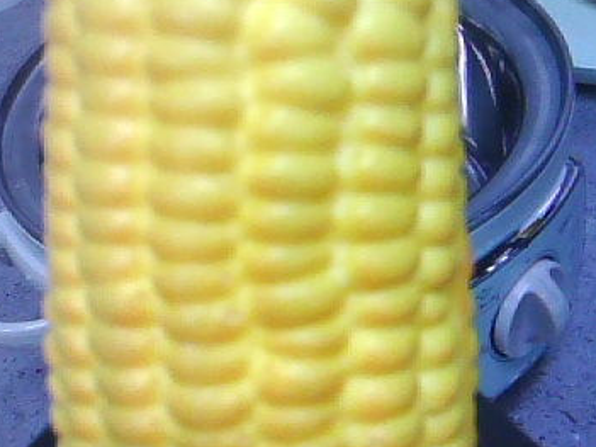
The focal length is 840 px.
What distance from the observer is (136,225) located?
0.08 metres

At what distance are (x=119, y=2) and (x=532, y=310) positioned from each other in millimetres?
253

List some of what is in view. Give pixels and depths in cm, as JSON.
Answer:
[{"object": "cob", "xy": [257, 243], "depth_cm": 7.6}]

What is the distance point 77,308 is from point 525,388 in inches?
13.22

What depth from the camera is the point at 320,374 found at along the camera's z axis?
79 millimetres

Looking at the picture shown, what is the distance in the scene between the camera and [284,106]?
7.5 cm

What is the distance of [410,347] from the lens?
82mm

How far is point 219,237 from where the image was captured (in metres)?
0.08

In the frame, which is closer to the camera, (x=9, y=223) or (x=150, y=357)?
(x=150, y=357)

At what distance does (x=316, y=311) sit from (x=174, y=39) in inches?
1.10

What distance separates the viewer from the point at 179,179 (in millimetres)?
75

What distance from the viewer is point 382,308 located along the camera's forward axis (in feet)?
0.26

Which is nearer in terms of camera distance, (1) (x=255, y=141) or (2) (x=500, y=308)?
(1) (x=255, y=141)

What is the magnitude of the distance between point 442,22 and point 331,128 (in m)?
0.02

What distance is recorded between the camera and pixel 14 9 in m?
0.70

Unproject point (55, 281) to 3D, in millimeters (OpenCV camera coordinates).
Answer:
(-25, 6, 85)

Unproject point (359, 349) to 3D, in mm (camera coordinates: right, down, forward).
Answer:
(6, 12, 80)

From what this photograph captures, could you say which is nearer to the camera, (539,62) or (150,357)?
(150,357)
